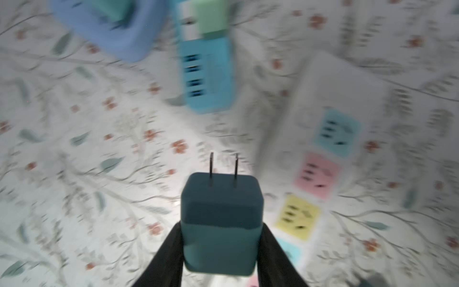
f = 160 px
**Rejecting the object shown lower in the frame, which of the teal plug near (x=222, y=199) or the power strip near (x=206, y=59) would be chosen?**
the power strip

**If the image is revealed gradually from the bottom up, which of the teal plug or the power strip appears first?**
the teal plug

